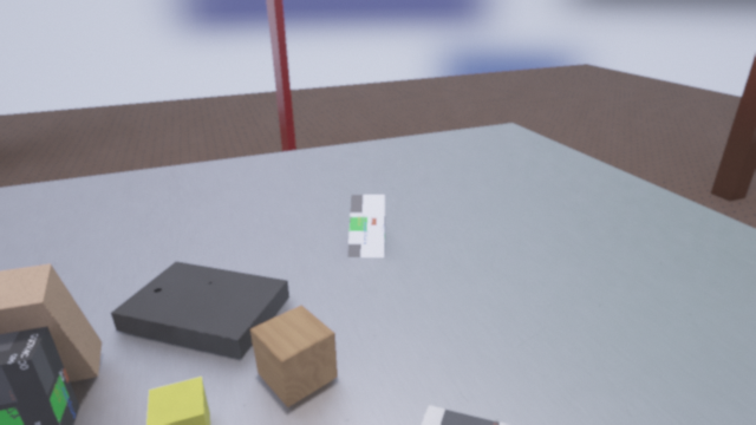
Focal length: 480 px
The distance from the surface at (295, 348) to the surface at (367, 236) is 268 millimetres.
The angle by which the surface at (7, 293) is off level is 21 deg.
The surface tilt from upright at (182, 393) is 90 deg.
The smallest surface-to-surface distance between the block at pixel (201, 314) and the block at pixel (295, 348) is 28 millimetres.
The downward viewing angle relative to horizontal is 26 deg.
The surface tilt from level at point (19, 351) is 0 deg.
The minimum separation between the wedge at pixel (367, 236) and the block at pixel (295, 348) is 174 millimetres.
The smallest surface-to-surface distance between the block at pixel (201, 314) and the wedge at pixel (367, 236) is 107 millimetres.
